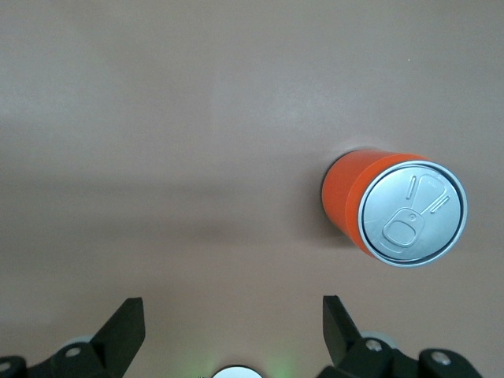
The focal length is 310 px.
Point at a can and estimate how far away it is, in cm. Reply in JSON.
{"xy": [399, 205], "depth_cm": 44.6}
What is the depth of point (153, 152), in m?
0.635
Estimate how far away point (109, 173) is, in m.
0.643
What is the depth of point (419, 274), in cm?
68.1
